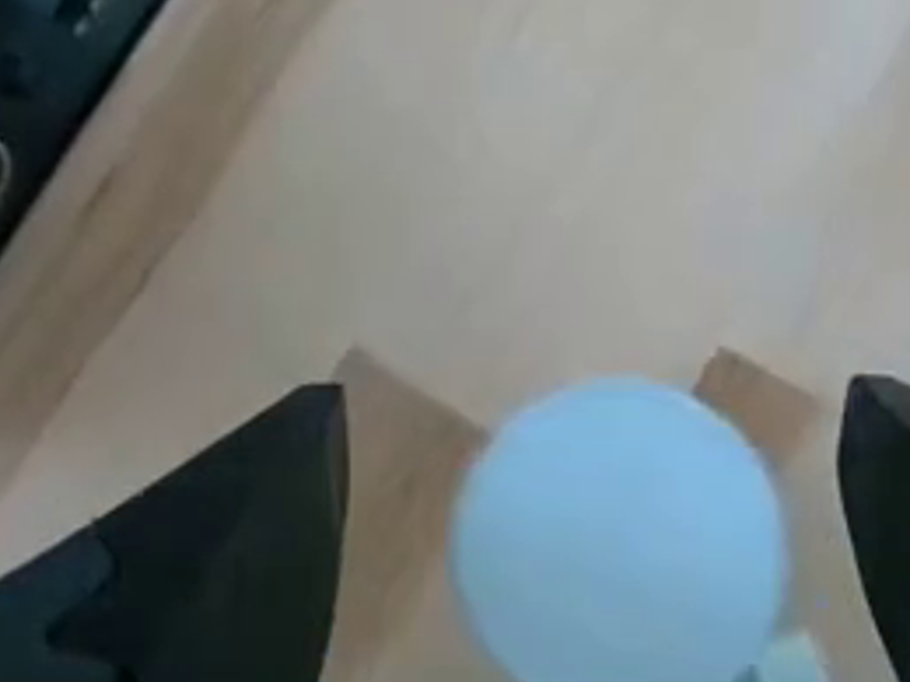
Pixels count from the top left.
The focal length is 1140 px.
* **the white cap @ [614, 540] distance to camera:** 3 inches
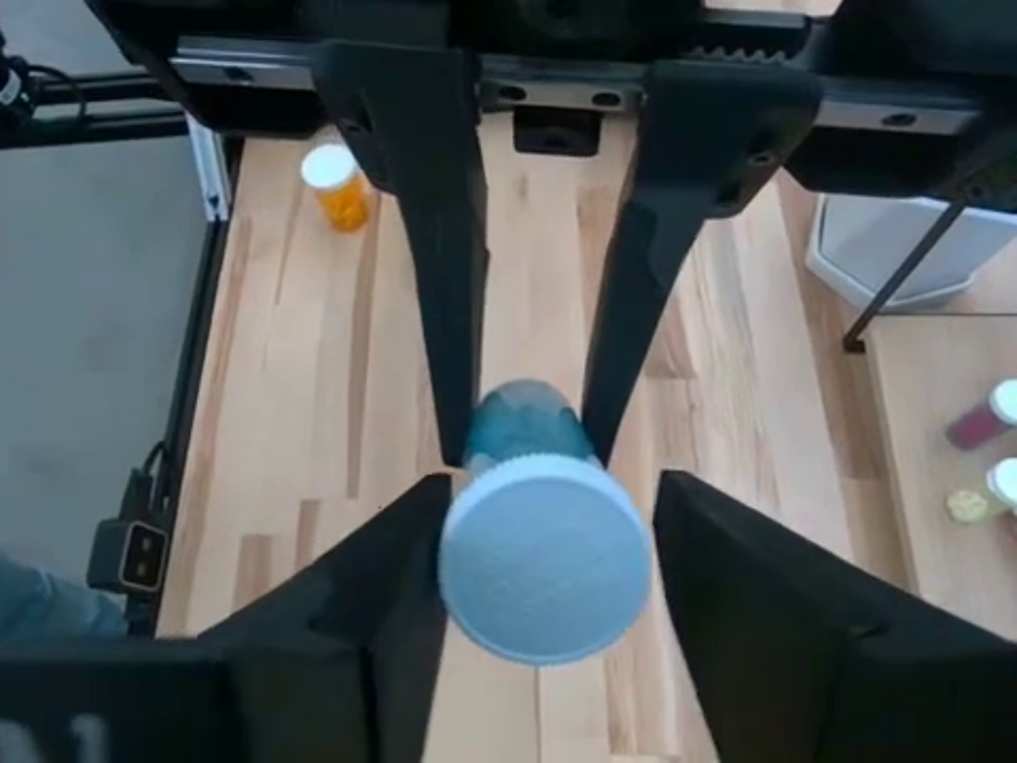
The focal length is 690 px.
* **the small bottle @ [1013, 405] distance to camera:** 16 inches
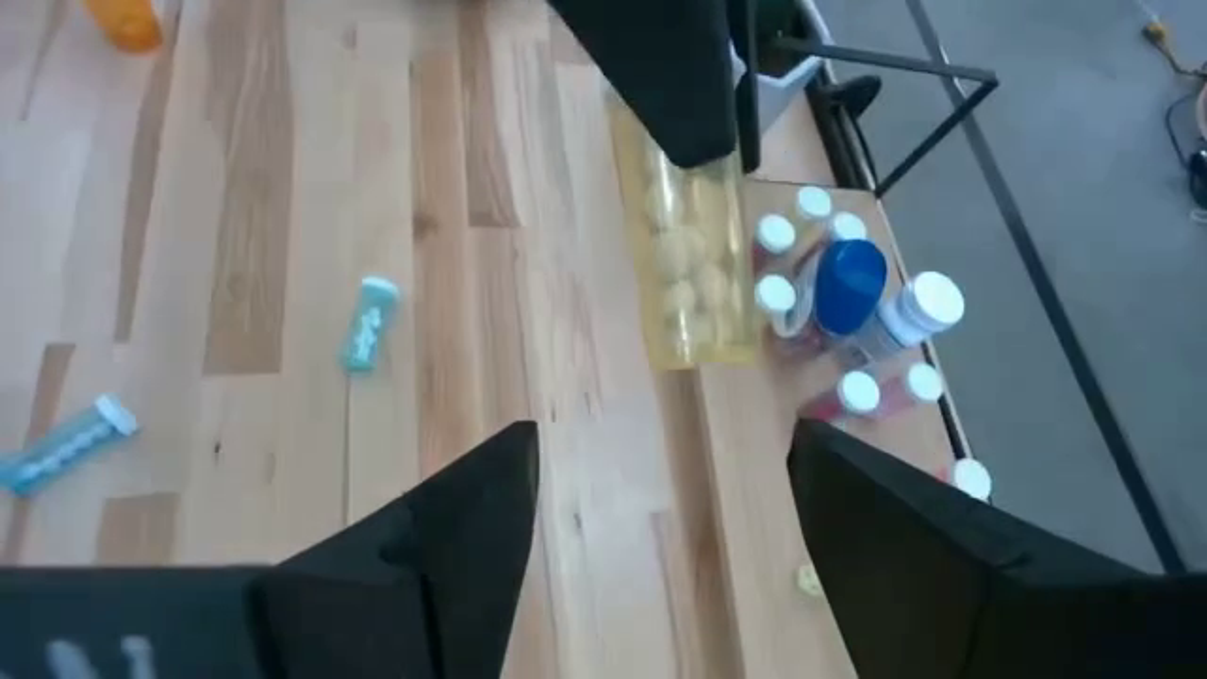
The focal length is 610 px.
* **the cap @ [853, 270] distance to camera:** 15 inches
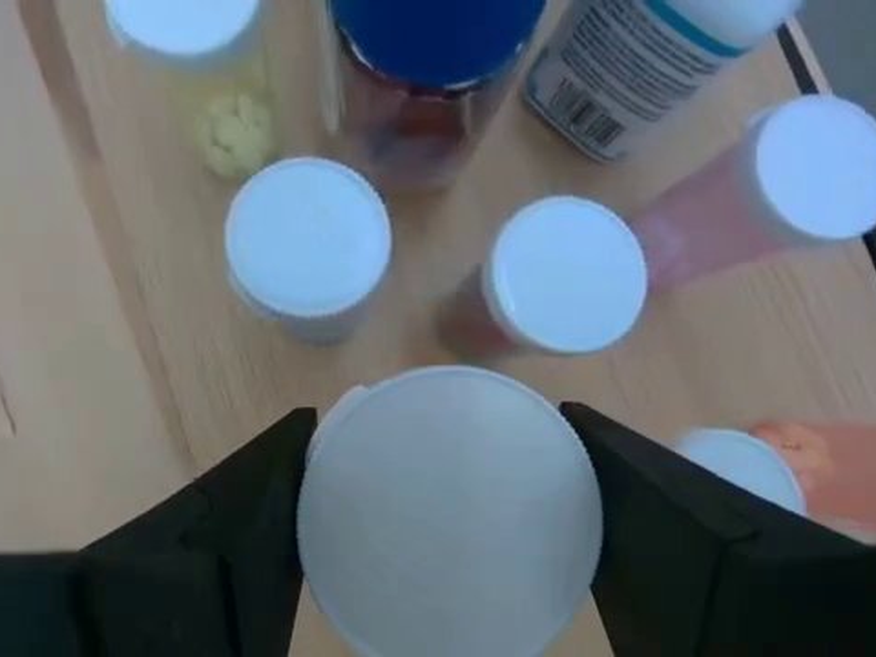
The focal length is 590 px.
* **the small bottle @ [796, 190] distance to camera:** 4 inches
